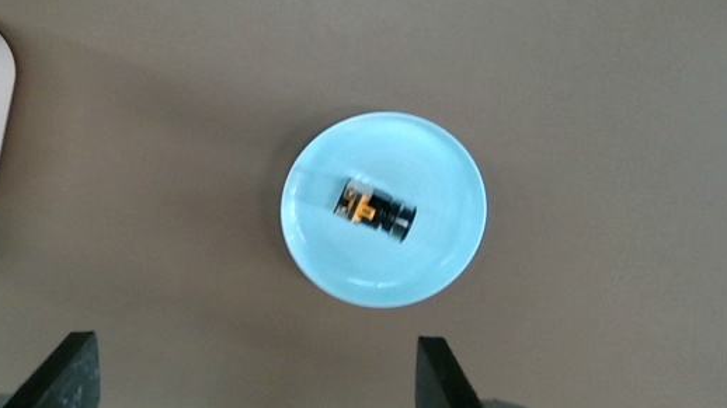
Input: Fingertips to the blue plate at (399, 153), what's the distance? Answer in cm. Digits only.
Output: 34.7
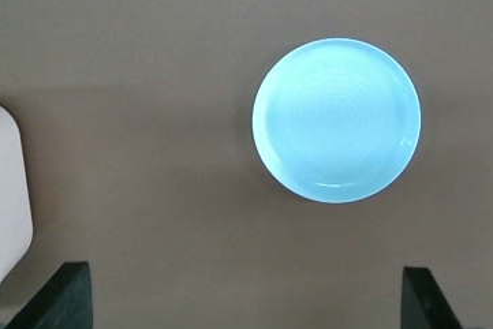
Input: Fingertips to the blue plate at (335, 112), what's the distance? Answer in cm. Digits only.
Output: 43.4
